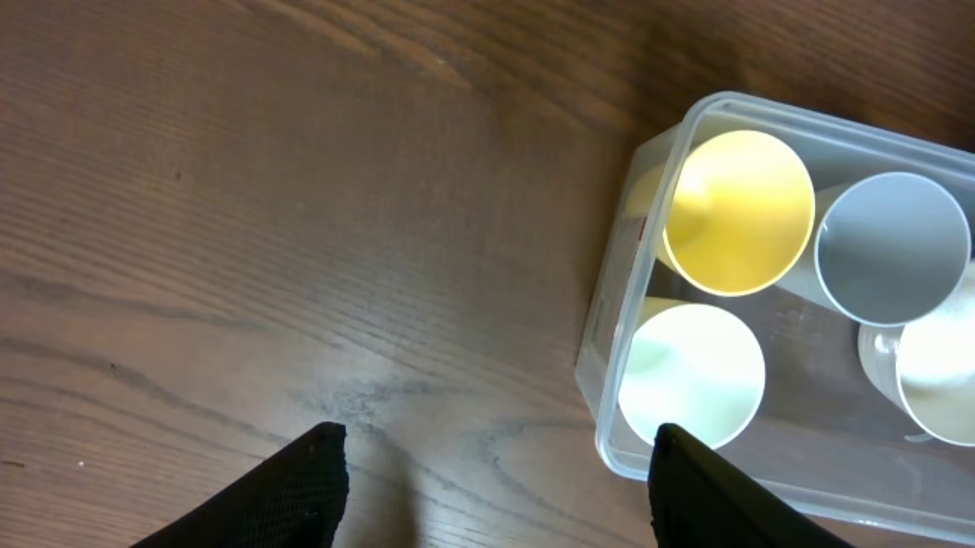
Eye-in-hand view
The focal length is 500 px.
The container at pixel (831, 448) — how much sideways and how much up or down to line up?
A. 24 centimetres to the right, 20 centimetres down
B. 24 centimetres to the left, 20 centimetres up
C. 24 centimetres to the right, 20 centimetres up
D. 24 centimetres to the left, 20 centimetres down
A
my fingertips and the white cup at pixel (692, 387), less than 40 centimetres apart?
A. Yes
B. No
A
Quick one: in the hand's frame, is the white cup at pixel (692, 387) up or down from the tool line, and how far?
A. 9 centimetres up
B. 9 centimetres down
B
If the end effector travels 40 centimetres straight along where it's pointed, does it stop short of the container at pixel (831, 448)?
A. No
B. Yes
A
